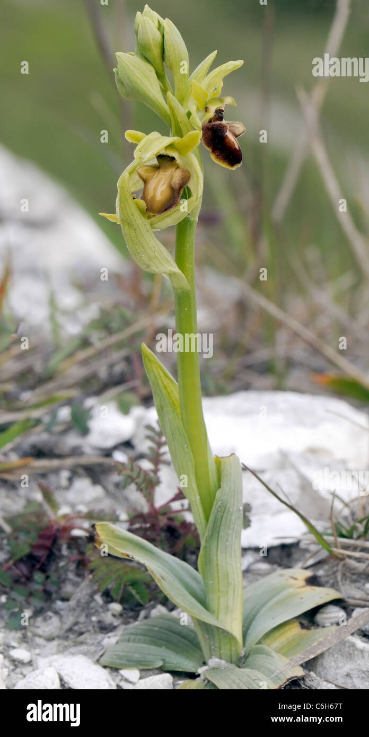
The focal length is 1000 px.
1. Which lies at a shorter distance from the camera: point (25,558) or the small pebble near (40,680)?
The small pebble near (40,680)
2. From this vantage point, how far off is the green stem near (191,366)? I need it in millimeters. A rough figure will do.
~207 mm
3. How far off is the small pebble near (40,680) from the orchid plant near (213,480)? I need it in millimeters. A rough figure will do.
~56 mm
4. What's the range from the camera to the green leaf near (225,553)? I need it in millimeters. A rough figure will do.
~214 mm
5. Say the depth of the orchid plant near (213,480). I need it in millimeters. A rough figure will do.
~215 mm
